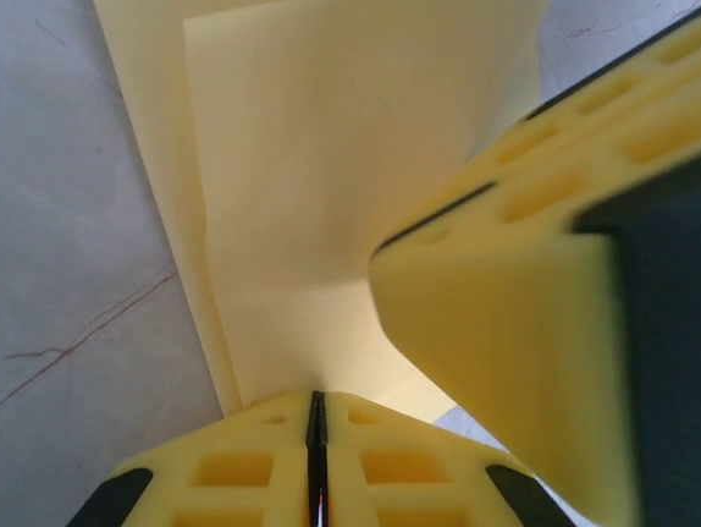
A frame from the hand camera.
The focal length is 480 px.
how far r the fingers from the yellow sheet @ (x=312, y=81)
I need it in centimetres.
6.2 centimeters
